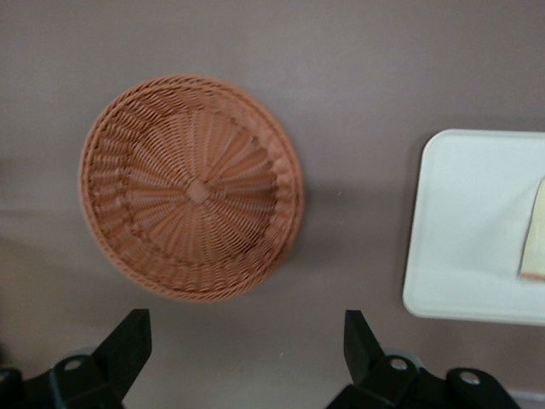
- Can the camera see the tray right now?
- yes
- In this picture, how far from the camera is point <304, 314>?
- about 20 inches
